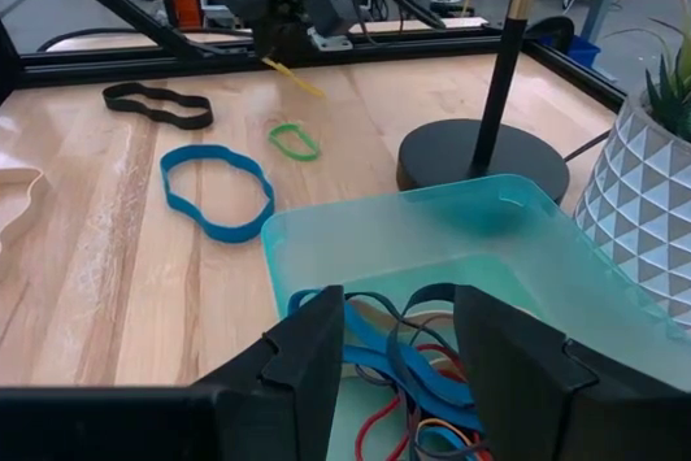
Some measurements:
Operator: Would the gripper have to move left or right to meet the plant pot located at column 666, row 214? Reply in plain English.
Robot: I'd say right.
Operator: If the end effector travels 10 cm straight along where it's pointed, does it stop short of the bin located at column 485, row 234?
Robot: Yes.
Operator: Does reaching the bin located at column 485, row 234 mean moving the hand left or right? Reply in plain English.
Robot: It's right for the bin located at column 485, row 234.
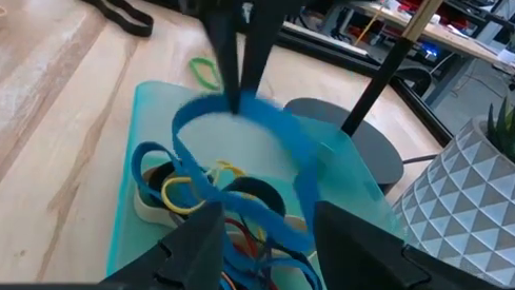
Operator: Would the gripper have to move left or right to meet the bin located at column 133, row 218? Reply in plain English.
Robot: I'd say left.
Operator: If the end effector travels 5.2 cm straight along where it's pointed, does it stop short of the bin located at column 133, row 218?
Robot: Yes.
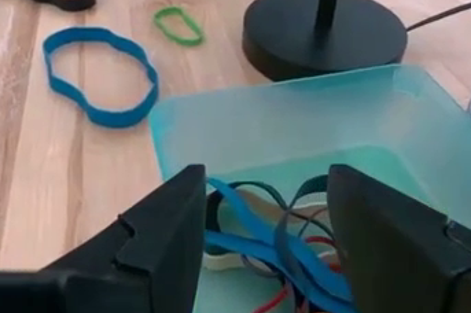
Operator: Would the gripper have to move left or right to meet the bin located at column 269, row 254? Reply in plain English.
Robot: I'd say right.
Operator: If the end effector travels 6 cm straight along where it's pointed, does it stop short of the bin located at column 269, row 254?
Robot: Yes.
